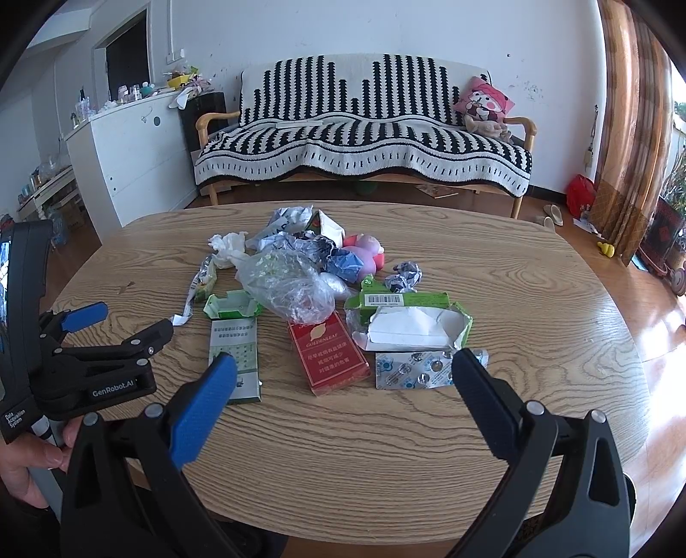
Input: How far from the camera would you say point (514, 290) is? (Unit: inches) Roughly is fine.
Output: Approx. 13 inches
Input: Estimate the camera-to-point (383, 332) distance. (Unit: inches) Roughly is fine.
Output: Approx. 10 inches
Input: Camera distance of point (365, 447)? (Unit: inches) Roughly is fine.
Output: Approx. 8 inches
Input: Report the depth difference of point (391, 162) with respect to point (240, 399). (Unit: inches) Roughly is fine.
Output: Approx. 31 inches
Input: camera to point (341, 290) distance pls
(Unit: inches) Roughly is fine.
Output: Approx. 11 inches
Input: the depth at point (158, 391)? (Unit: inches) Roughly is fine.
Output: Approx. 9 inches
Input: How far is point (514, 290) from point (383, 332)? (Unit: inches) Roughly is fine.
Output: Approx. 9 inches
